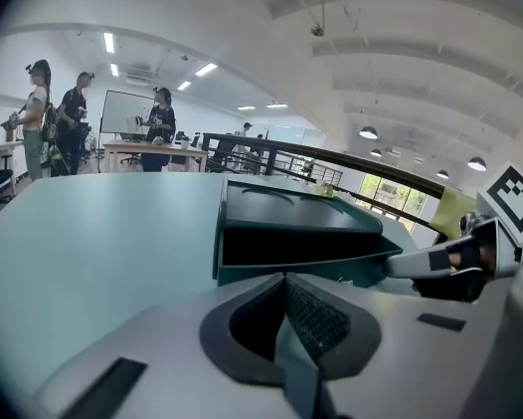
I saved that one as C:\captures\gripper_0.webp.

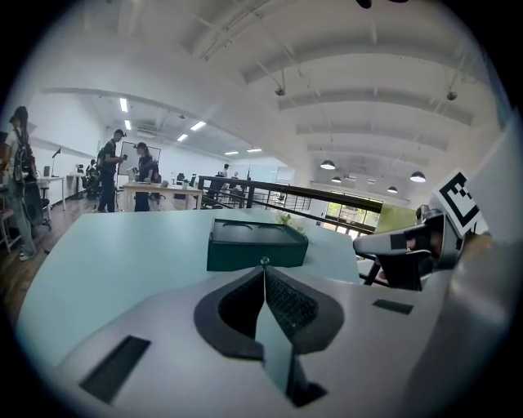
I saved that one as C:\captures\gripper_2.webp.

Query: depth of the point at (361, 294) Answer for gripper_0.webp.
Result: 2.5 inches
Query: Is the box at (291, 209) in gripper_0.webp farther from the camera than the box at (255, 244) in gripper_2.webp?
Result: no
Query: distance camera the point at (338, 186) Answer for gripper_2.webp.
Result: 216.7 inches
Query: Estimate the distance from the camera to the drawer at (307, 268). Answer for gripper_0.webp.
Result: 4.6 inches
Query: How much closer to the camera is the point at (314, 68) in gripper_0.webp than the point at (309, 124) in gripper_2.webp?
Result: 40.7 inches
